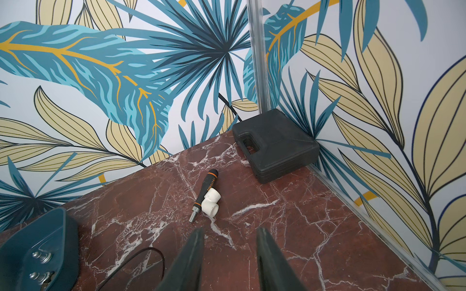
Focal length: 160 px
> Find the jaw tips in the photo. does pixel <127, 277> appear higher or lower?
Lower.
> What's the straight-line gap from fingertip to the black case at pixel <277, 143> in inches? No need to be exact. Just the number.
16
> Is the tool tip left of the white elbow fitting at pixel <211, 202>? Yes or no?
No.
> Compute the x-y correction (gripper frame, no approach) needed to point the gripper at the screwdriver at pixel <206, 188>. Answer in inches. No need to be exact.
left by 3, down by 9
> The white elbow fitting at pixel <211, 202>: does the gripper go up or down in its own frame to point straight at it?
down
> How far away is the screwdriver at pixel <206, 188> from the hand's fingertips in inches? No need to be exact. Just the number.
15
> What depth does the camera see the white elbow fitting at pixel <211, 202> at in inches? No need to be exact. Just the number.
17
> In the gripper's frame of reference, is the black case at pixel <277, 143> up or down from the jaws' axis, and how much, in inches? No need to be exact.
down by 5
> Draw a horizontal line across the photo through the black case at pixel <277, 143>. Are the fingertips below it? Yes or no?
Yes.
